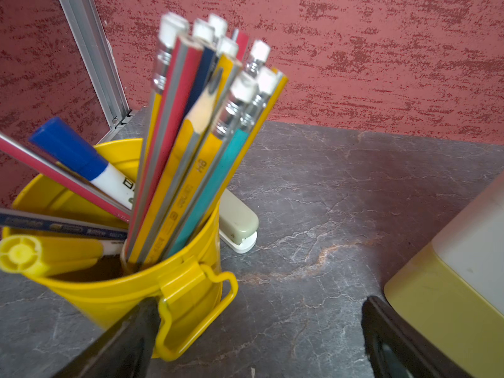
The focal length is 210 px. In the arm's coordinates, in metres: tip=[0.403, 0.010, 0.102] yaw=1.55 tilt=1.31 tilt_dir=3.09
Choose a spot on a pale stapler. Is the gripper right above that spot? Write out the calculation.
Pale stapler: at (239, 226)
Spot straight below the gripper: (246, 360)
Offset right in the picture ≈ -0.012 m
Offset up in the picture ≈ 0.086 m
Picture right, in the arm's axes = (cos(yaw), sin(yaw)) = (cos(1.55), sin(1.55)) = (0.021, 1.000)
Picture up, in the arm's axes = (-sin(yaw), cos(yaw)) = (-1.000, 0.021)
Move = offset right · picture right + offset up · picture up = -0.012 · (0.021, 1.000) + 0.086 · (-1.000, 0.021) = (-0.086, -0.010) m
Target = tip + move = (0.403, 0.010) + (-0.086, -0.010) = (0.317, 0.000) m
Length of the move = √((-0.086)² + (-0.010)²) = 0.087 m
Lined up (within 0.02 m)? 0.087 ≥ 0.02, so no
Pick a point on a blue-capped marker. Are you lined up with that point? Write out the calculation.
Blue-capped marker: at (70, 150)
Spot straight below the gripper: (246, 360)
Offset right in the picture ≈ -0.100 m
Offset up in the picture ≈ 0.057 m
Picture right, in the arm's axes = (cos(yaw), sin(yaw)) = (cos(1.55), sin(1.55)) = (0.021, 1.000)
Picture up, in the arm's axes = (-sin(yaw), cos(yaw)) = (-1.000, 0.021)
Move = offset right · picture right + offset up · picture up = -0.100 · (0.021, 1.000) + 0.057 · (-1.000, 0.021) = (-0.059, -0.099) m
Target = tip + move = (0.403, 0.010) + (-0.059, -0.099) = (0.344, -0.089) m
Length of the move = √((-0.059)² + (-0.099)²) = 0.115 m
Lined up (within 0.02 m)? 0.115 ≥ 0.02, so no
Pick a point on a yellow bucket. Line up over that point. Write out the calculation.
Yellow bucket: at (90, 288)
Spot straight below the gripper: (246, 360)
Offset right in the picture ≈ -0.063 m
Offset up in the picture ≈ -0.002 m
Picture right, in the arm's axes = (cos(yaw), sin(yaw)) = (cos(1.55), sin(1.55)) = (0.021, 1.000)
Picture up, in the arm's axes = (-sin(yaw), cos(yaw)) = (-1.000, 0.021)
Move = offset right · picture right + offset up · picture up = -0.063 · (0.021, 1.000) + (-0.002) · (-1.000, 0.021) = (0.001, -0.063) m
Target = tip + move = (0.403, 0.010) + (0.001, -0.063) = (0.404, -0.053) m
Length of the move = √(0.001² + (-0.063)²) = 0.063 m
Lined up to begin with (within 0.02 m)? 0.063 ≥ 0.02, so no
